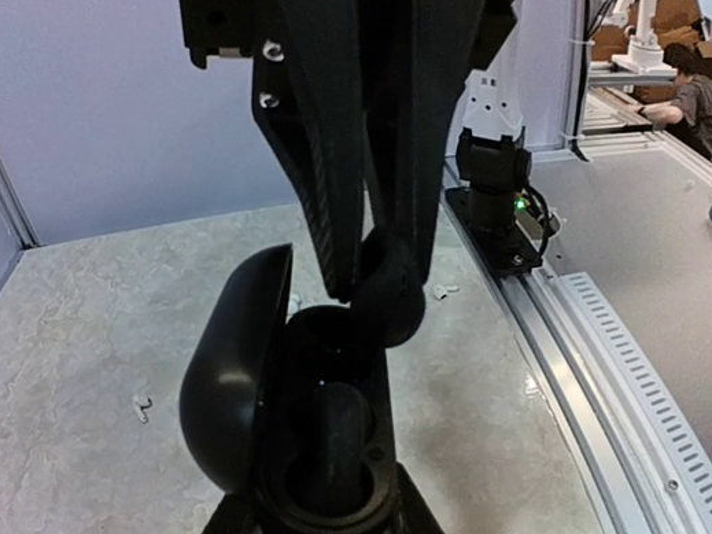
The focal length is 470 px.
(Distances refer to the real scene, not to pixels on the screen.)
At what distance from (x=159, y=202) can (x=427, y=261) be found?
0.740m

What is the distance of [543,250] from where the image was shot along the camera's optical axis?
0.556 meters

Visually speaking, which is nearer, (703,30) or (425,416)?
(425,416)

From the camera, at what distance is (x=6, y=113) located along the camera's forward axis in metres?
0.593

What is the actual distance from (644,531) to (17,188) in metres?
0.989

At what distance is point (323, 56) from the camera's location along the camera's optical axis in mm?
91

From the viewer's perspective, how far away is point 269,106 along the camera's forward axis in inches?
5.14

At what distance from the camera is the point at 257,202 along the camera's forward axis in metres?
0.774

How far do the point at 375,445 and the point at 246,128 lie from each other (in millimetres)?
681

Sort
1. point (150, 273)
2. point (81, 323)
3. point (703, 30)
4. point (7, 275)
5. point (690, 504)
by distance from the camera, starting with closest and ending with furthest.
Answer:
point (690, 504)
point (81, 323)
point (150, 273)
point (7, 275)
point (703, 30)

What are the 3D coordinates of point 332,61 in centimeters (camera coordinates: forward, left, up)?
(9.1, 0.4, 4.3)

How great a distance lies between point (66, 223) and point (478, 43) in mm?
824

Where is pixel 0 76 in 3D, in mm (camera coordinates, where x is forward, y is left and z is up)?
(554, 569, 304)

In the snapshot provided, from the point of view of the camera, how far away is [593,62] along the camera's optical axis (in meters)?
1.171

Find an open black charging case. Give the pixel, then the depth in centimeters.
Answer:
(298, 471), 7.3 centimeters

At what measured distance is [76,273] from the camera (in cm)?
61.3

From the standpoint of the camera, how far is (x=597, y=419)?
0.374 meters

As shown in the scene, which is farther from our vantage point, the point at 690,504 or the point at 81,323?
the point at 81,323
